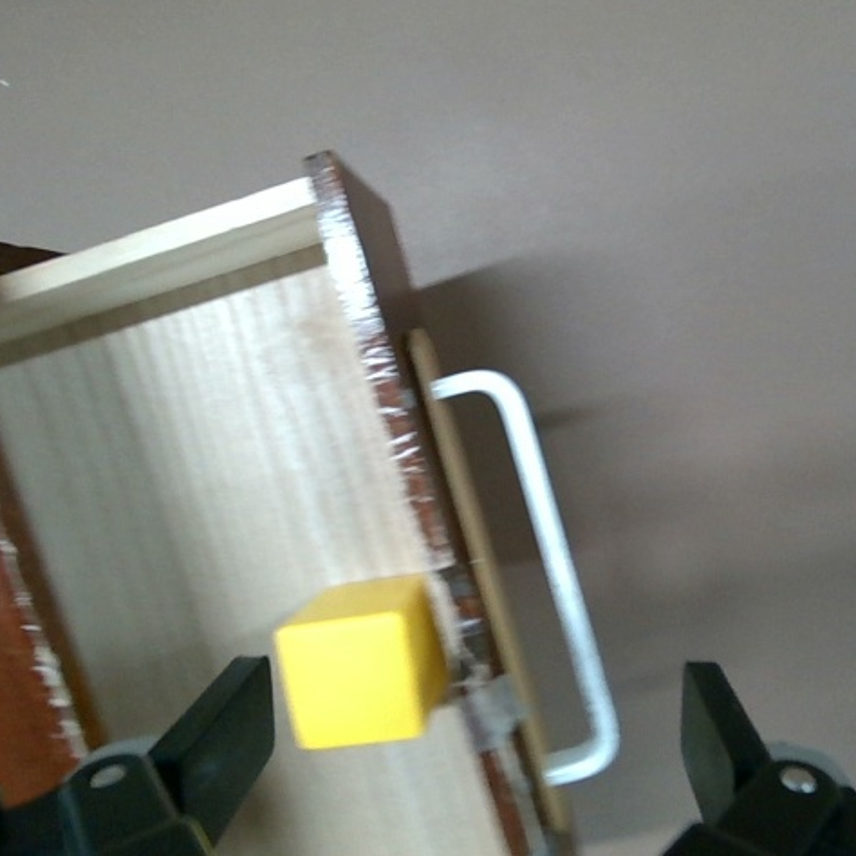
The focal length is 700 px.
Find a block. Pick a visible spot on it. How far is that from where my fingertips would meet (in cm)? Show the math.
Where the fingertips would meet: at (484, 679), depth ≈ 16.4 cm
Block: at (360, 663), depth ≈ 25.9 cm
Forward = object depth − fingertip depth = 25.9 − 16.4 = 9.5 cm
Right of the fingertips ≈ -5.2 cm
Down from the fingertips ≈ 2.9 cm
Total distance = √(forward² + right² + down²) = √(9.5² + (-5.2)² + 2.9²) = 11.2 cm
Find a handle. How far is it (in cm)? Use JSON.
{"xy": [562, 586], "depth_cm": 26.9}
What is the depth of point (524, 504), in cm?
41.8
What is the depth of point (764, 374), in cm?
39.4
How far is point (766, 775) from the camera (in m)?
0.106
